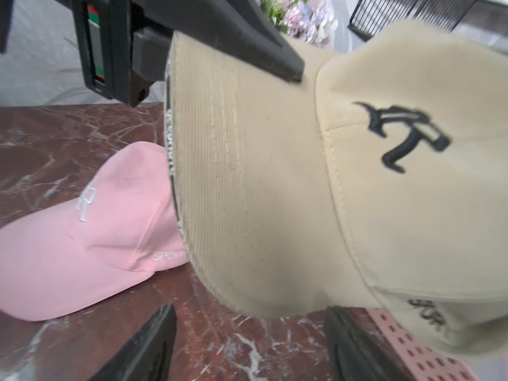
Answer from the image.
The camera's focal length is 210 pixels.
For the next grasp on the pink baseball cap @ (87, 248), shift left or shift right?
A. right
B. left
B
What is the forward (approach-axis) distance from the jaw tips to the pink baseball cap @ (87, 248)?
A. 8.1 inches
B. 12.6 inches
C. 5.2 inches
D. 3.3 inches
C
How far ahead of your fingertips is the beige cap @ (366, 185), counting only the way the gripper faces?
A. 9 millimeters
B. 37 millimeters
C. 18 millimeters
B
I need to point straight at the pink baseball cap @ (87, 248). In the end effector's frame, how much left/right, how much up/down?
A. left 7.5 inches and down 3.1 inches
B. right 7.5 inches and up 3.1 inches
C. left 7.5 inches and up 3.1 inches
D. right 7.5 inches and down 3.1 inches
A
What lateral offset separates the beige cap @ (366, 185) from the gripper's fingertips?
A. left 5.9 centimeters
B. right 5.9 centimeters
B
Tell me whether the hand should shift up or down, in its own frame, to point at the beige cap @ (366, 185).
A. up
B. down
A
